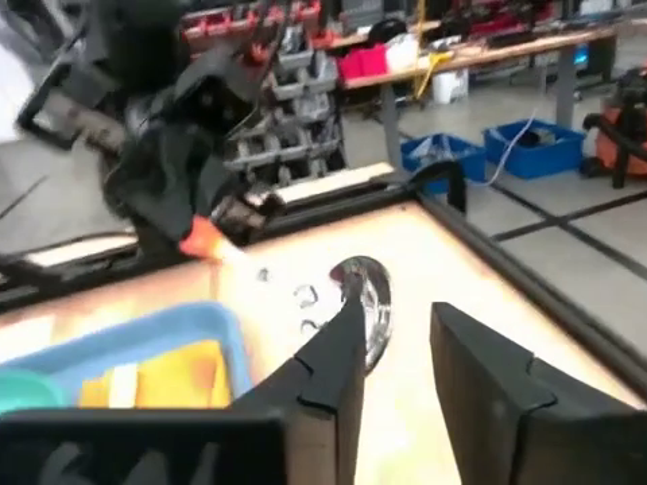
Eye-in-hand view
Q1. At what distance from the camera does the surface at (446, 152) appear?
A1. About 266.6 centimeters.

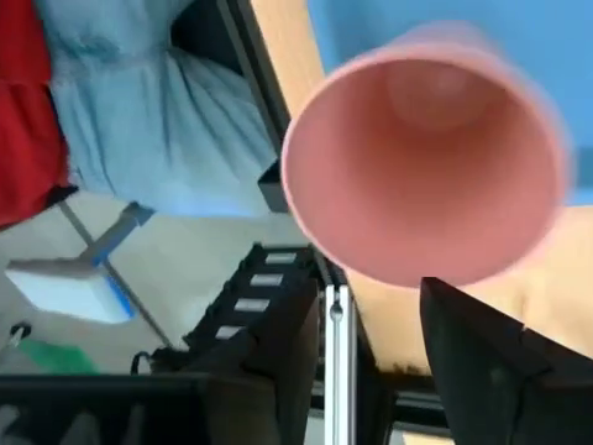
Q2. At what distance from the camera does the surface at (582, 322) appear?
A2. About 26.1 centimeters.

